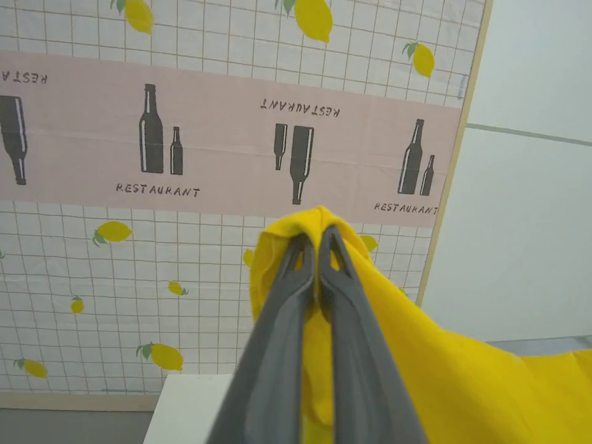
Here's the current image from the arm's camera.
[request] Roughly how far is the spot at 356,350 from the spot at 65,412 in the actual scene?
[reply] 112.8 centimeters
[request] Give the pixel coordinates of the lemon-and-bottle printed backdrop. Not visible? Then just say NOT_FOUND.
[reply] 157,153
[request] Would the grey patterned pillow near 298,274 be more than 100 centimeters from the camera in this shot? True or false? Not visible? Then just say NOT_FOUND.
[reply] NOT_FOUND
[request] How far does the camera sit from the spot at 282,62?
[reply] 60.1 centimeters
